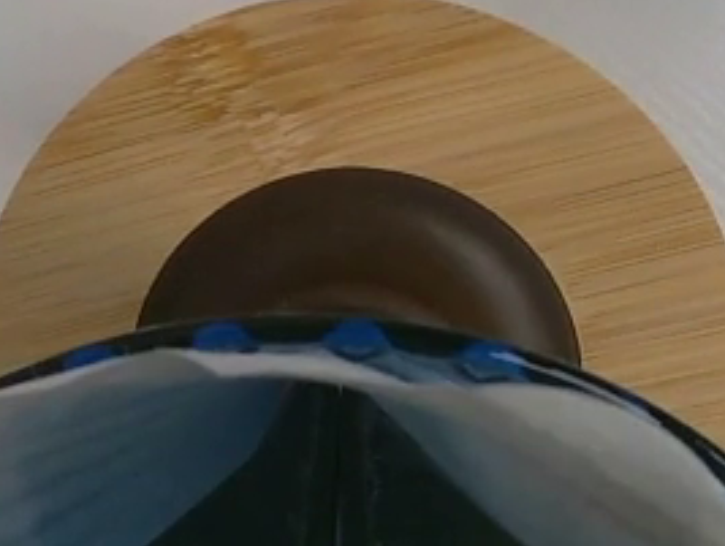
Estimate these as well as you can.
Input: From the camera's point of view, is point x=593, y=302 or point x=39, y=134 farther away?
Output: Point x=39, y=134.
Input: Estimate depth: point x=386, y=213. (Unit: centimetres)
Output: Roughly 15.7 cm.
Input: What distance is point x=427, y=191 from the camera at? (Unit: centimetres)
Output: Roughly 15.9 cm.
Input: From this vantage point, how far off is point x=1, y=28? (Unit: centimetres)
Output: Roughly 30.1 cm.
Input: How far are point x=39, y=134 and point x=593, y=302 from each other? (Unit: centimetres)
Output: Roughly 19.7 cm.
Input: How far apart are point x=427, y=191 and point x=386, y=213 in real space, point to point? (Unit: centimetres)
Output: Roughly 0.7 cm.
